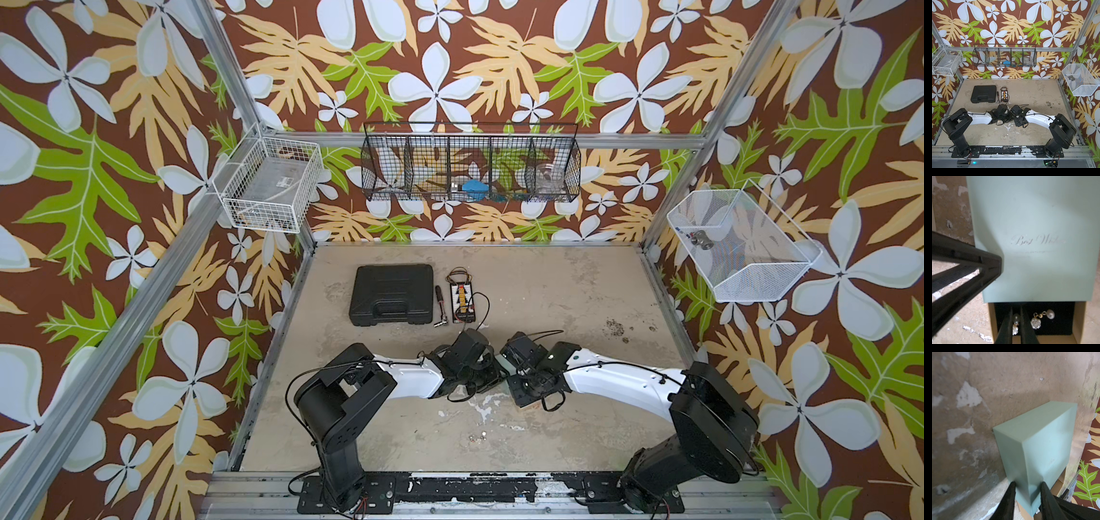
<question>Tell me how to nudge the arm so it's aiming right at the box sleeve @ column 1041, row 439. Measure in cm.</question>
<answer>Jog 0.9 cm right and 5.3 cm up.</answer>
